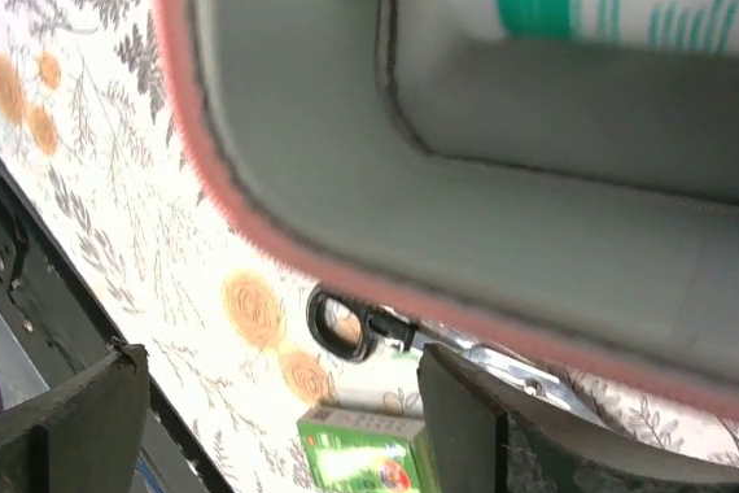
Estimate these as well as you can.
- Camera distance of the white bottle near 737,12? Roughly is fine.
- Approx. 0.09 m.
- left or right to line up w/ the white bottle near 737,12?
- Right.
- Along the gripper's axis, how far is the green Wind Oil box near 367,448 ahead of the jaws? Roughly is fine.
- Approx. 0.01 m.
- By how much, and which way, is the green Wind Oil box near 367,448 off to the side of the gripper? Roughly is fine.
- Right by 0.03 m.
